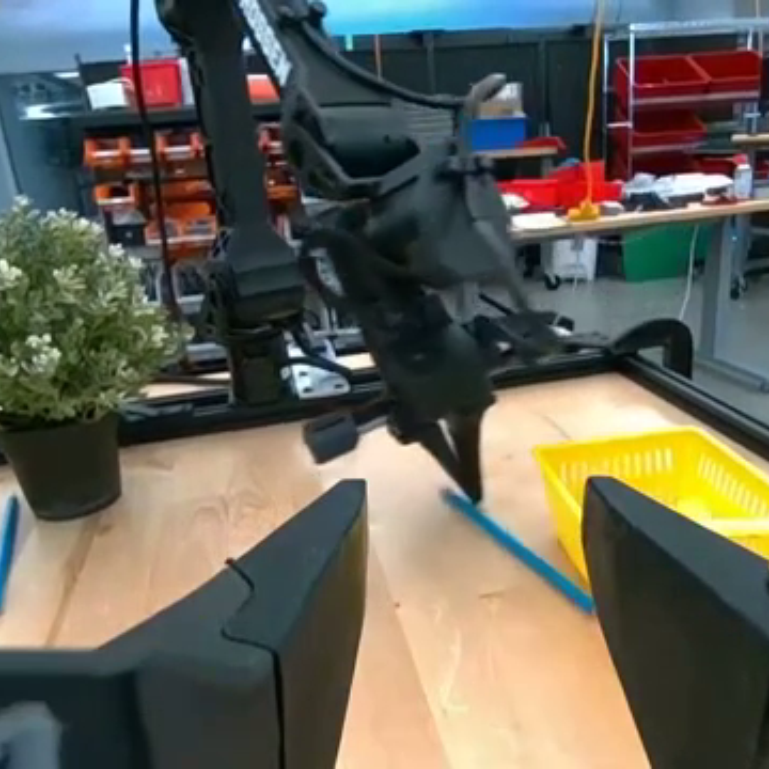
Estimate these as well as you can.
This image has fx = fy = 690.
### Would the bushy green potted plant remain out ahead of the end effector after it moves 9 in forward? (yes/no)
Yes.

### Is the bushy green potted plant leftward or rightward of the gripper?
Left.

